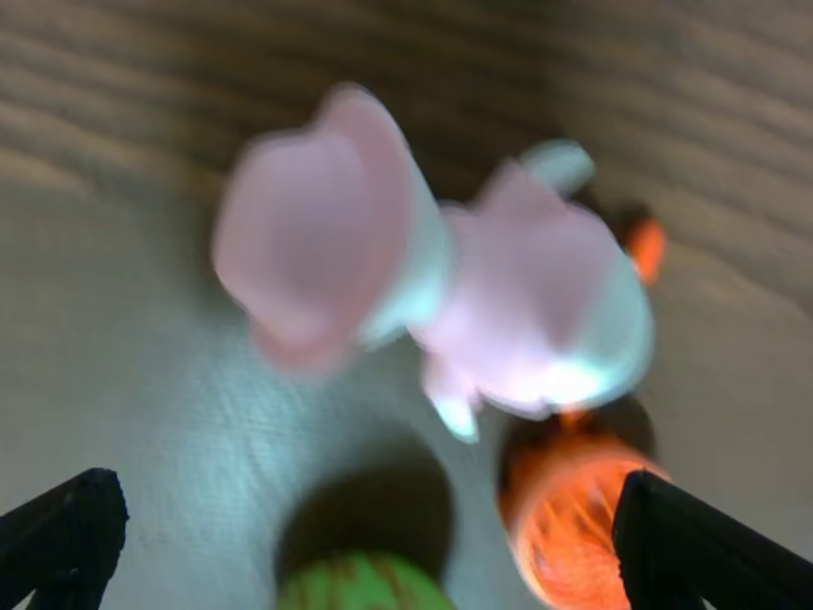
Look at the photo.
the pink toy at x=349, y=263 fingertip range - 1.7 in
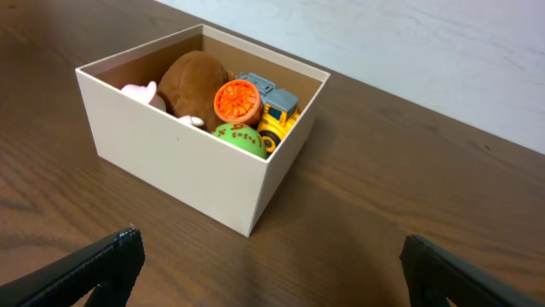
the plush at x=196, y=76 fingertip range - 10.0 in
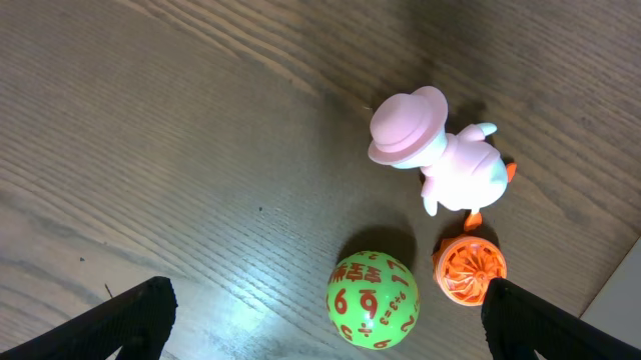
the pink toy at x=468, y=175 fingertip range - 6.6 in
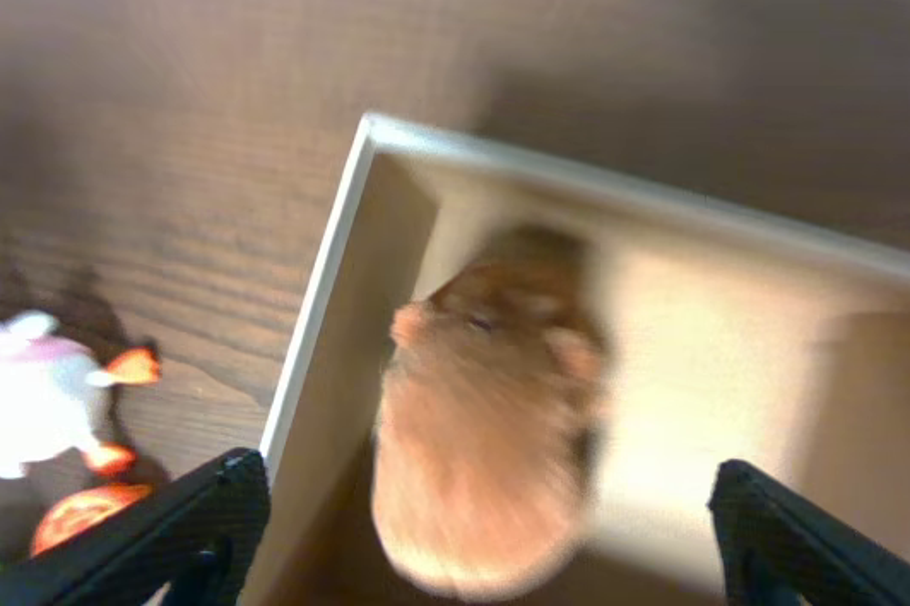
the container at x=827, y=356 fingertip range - 8.0 in
